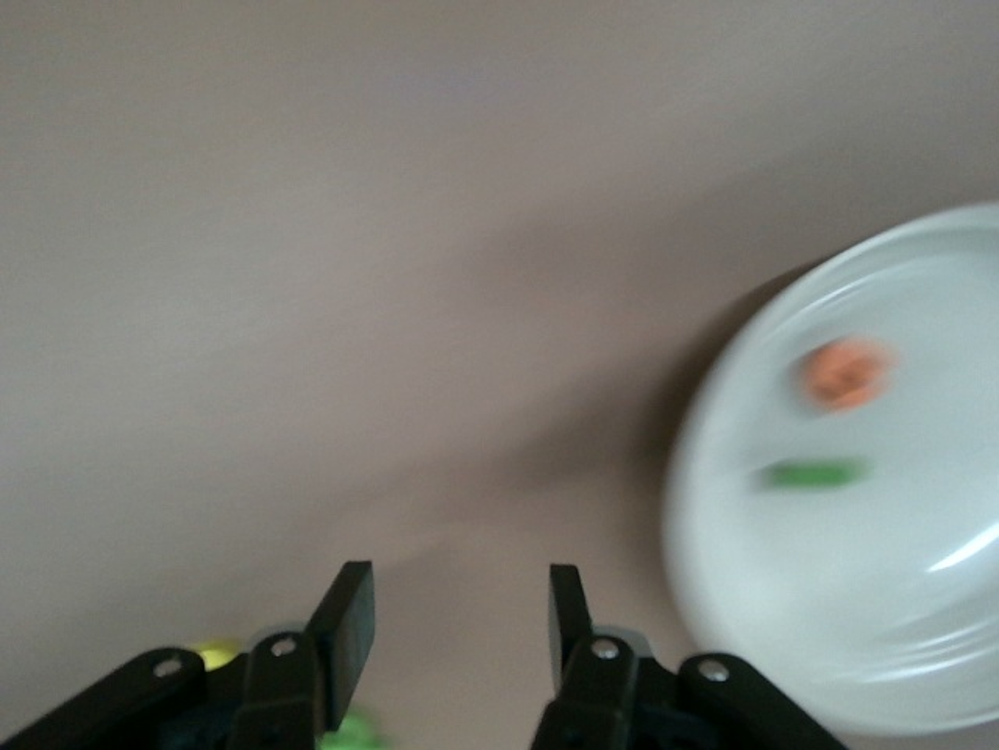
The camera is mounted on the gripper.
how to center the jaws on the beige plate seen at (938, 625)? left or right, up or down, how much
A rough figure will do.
192 millimetres right and 52 millimetres down.
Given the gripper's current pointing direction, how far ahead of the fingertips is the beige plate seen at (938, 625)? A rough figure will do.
Estimated 76 millimetres.
